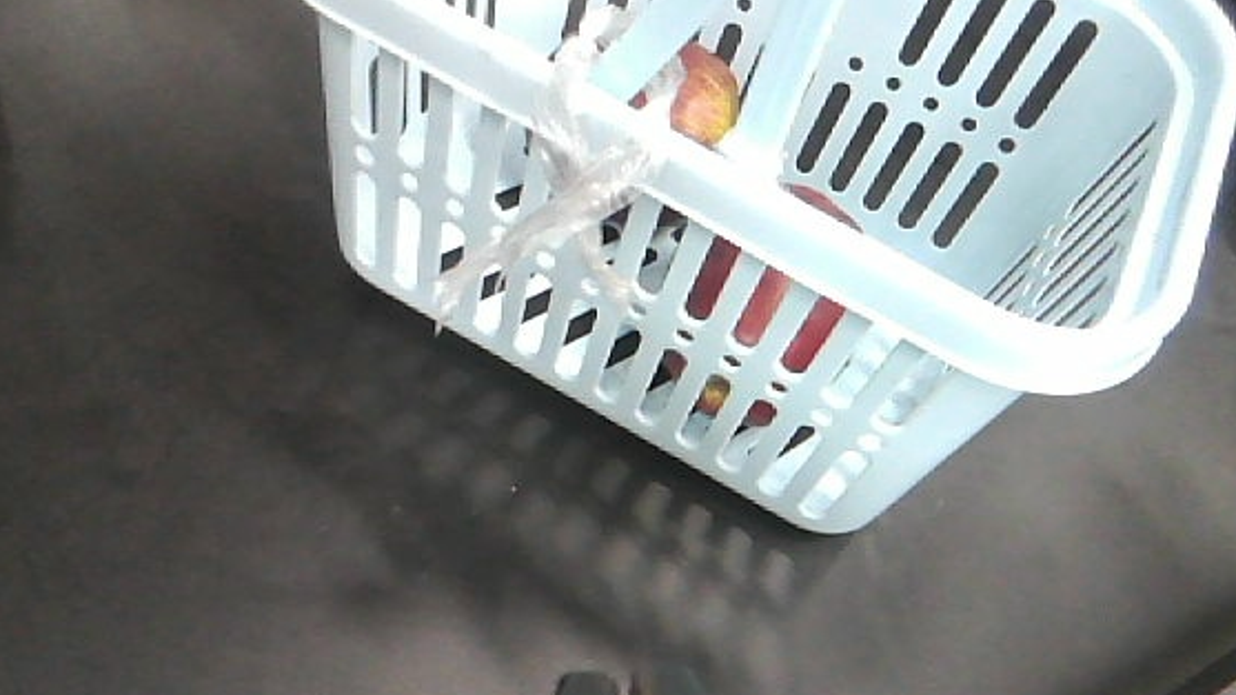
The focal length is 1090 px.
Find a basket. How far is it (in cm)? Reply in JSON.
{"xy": [1019, 138], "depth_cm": 41.2}
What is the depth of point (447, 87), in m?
0.288
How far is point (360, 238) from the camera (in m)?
0.369
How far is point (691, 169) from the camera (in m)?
0.262
